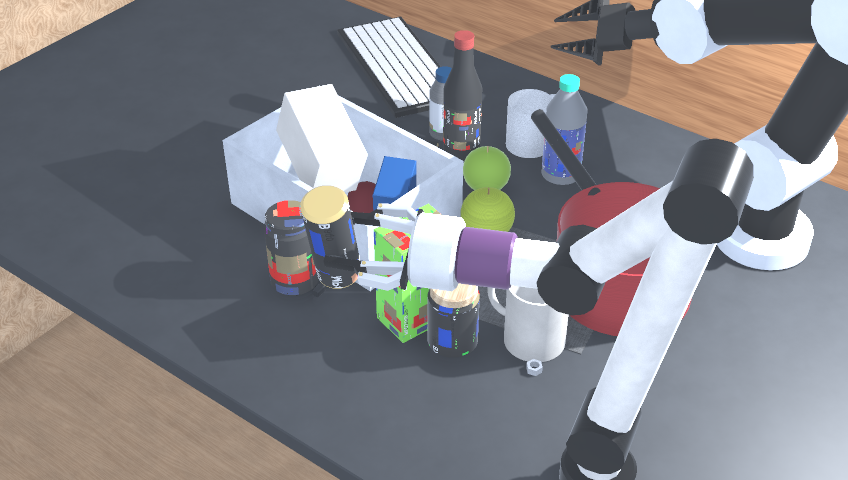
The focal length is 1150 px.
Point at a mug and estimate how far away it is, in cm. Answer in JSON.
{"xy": [521, 123], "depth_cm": 184.6}
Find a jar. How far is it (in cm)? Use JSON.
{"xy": [288, 249], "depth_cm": 157.3}
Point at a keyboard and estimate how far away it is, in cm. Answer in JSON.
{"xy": [393, 63], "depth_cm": 207.7}
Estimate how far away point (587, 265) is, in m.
1.205
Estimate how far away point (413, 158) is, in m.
1.739
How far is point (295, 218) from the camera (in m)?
1.569
